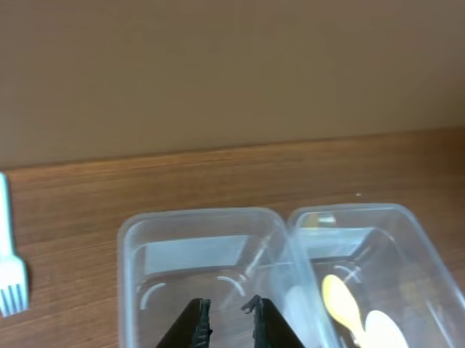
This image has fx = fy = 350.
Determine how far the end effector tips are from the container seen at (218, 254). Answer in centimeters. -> roughly 23.4cm
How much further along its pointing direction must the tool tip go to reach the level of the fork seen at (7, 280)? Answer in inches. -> roughly 6.5in
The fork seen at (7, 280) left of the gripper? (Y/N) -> Y
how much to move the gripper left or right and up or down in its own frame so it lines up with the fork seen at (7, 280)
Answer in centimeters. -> left: 20.0cm; down: 13.0cm
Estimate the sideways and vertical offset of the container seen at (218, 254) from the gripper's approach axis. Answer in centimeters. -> left: 1.5cm; down: 12.5cm
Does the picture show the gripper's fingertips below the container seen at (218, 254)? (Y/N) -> Y
